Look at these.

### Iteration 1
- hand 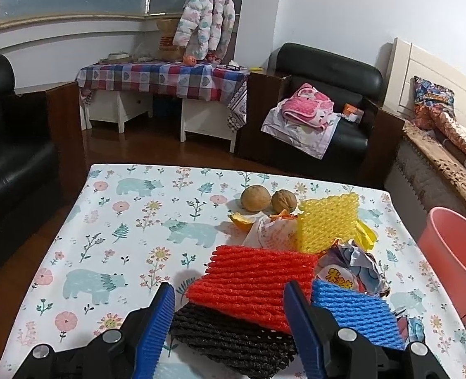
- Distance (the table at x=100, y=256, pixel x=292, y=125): 1.249 meters
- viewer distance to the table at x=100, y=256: 0.234 meters
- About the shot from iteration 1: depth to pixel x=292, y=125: 1.319 meters

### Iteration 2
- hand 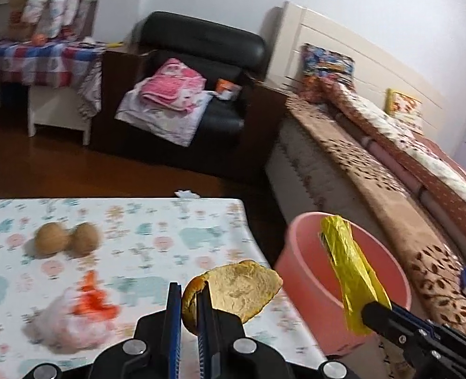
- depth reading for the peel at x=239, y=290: 0.141 meters
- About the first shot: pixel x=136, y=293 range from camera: 0.207 meters
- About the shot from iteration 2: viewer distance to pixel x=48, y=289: 0.231 meters
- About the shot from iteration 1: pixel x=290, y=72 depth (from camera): 1.684 meters
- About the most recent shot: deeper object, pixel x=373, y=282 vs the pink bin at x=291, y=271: The pink bin at x=291, y=271
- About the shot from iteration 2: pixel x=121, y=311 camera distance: 0.247 meters
